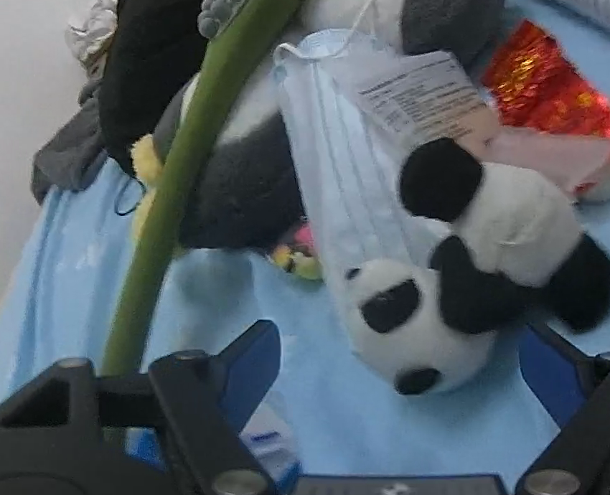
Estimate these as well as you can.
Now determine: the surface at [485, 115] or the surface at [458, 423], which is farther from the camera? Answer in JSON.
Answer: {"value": "surface at [485, 115]"}
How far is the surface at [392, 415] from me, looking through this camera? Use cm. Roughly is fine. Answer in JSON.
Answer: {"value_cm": 23}
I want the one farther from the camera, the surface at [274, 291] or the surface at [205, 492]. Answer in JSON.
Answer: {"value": "surface at [274, 291]"}
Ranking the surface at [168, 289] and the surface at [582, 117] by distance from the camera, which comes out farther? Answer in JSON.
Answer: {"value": "surface at [168, 289]"}
